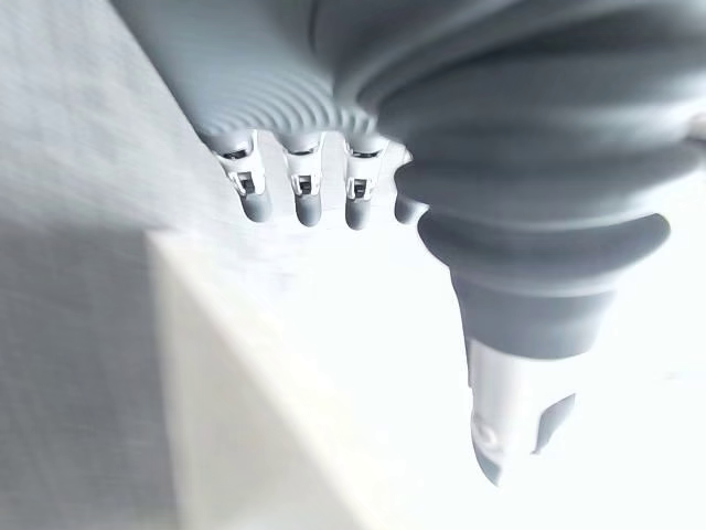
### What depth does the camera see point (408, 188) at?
Around 65 mm.

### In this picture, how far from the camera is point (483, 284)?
Around 62 mm.

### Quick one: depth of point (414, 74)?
Around 50 mm.

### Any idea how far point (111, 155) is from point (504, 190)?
Around 577 mm.

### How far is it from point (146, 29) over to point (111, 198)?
Around 530 mm.

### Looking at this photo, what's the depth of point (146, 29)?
Around 63 mm.

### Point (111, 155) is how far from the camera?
Around 473 mm.

